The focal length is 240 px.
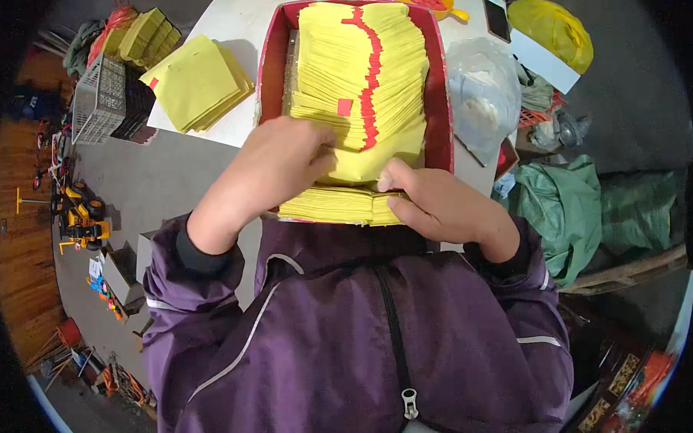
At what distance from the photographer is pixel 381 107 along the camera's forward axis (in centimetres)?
27.2

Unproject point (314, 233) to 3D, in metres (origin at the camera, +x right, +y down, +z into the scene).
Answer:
(-0.054, 0.028, 0.391)

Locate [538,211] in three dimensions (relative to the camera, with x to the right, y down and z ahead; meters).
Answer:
(0.663, -0.015, 0.609)

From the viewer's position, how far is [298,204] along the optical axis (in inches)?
10.69

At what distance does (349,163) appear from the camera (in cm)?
27.9

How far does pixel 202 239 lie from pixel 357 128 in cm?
21.5

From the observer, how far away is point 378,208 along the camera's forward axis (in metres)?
0.282

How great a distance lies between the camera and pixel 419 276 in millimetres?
237

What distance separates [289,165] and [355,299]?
138mm

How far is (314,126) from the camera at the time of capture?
0.643 ft

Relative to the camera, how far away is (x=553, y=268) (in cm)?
60.2

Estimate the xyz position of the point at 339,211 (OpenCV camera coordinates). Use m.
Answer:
(-0.008, -0.006, 0.277)

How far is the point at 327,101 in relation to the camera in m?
0.270

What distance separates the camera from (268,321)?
19.8 centimetres
